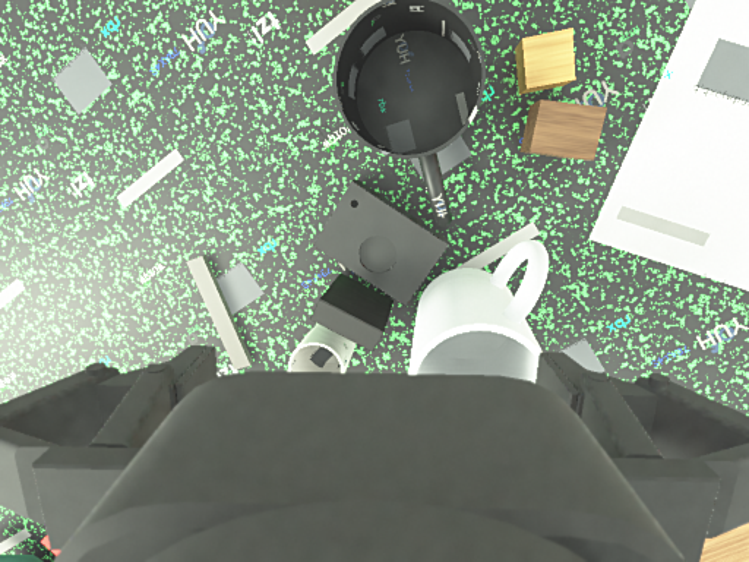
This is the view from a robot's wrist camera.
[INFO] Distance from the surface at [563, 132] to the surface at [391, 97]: 10.5 cm
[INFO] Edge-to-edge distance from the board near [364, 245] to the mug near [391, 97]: 1.3 cm
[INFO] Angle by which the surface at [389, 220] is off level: 0°
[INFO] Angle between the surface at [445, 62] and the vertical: 90°
